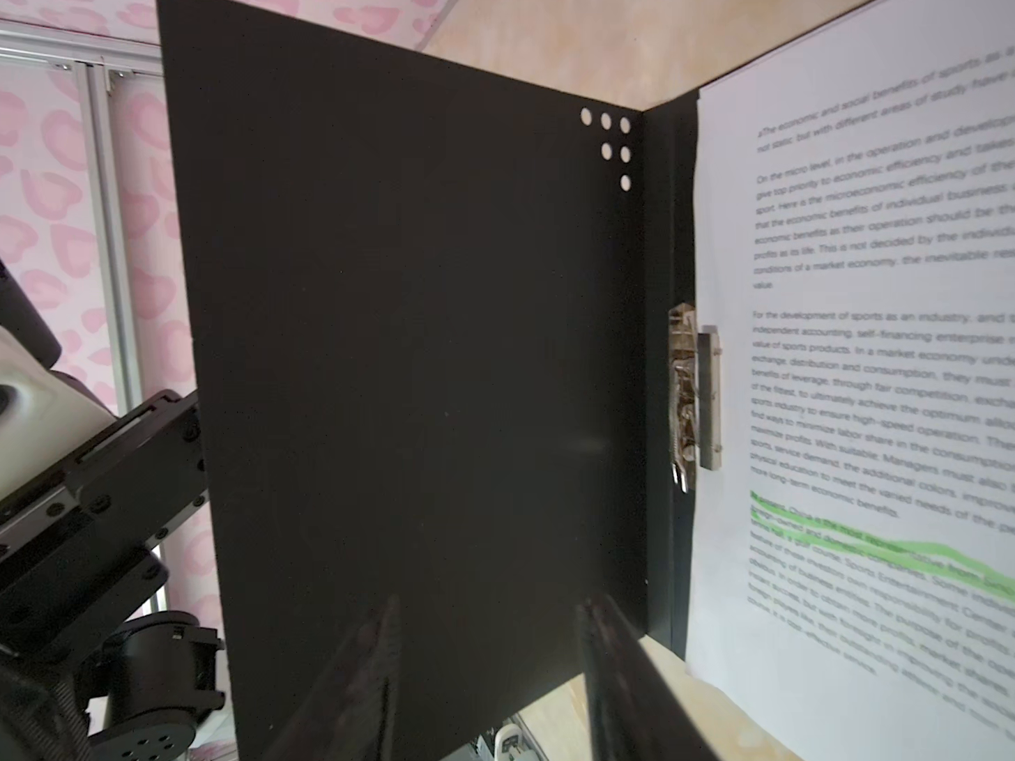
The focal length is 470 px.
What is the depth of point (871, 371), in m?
0.19
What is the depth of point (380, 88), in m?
0.18
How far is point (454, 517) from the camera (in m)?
0.21
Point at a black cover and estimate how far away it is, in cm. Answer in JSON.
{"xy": [414, 224], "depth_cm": 18.9}
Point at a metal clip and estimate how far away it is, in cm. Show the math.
Position in the image: (683, 313)
Edges: (682, 304), (682, 491)
Apparent size = 491 - 304 = 187 px
True size ≈ 10.0 cm
Depth = focal length · true size / apparent size = 470 · 10.0 / 187 = 25.1 cm
